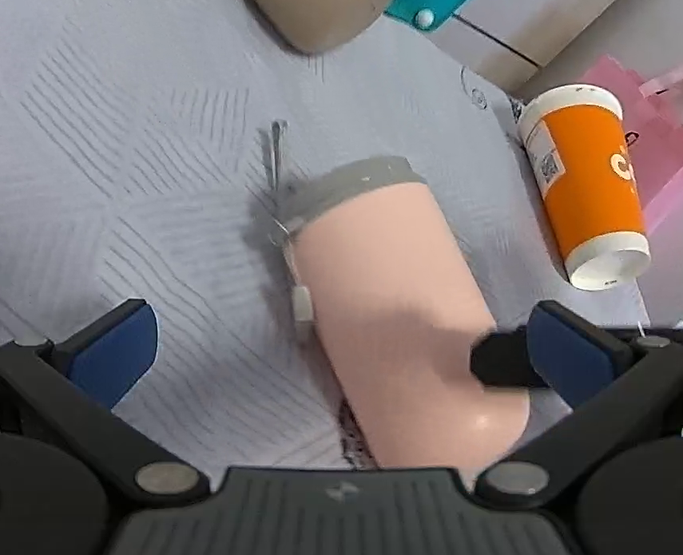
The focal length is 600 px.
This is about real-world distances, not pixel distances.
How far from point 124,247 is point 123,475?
0.146 m

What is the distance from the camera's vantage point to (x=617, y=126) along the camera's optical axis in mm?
398

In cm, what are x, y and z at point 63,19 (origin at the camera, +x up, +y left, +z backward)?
(10.8, 12.3, -22.1)

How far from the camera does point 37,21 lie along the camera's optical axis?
0.691ft

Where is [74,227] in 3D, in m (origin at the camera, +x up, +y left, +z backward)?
(0.014, 0.090, -0.186)

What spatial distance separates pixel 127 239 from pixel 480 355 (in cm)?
12.5

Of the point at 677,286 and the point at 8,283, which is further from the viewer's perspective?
the point at 677,286

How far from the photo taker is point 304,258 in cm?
21.5

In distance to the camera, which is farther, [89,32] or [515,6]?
[515,6]

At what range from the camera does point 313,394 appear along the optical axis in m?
0.217

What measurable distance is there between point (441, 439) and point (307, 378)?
0.055 meters

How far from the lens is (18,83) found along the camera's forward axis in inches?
7.61

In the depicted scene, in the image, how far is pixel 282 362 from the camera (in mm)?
216

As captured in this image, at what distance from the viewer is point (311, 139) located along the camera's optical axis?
0.288 meters

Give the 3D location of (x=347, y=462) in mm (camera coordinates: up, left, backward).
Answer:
(-68, -2, -211)

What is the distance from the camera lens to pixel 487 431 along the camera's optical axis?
19.1 cm

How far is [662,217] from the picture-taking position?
879mm

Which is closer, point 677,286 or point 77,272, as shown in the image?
point 77,272

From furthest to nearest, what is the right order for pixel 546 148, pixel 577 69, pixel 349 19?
1. pixel 577 69
2. pixel 546 148
3. pixel 349 19

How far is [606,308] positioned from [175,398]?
13.17 inches

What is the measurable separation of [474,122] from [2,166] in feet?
1.081

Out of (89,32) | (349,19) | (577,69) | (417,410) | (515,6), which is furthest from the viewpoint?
(577,69)

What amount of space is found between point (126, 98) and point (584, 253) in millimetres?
291
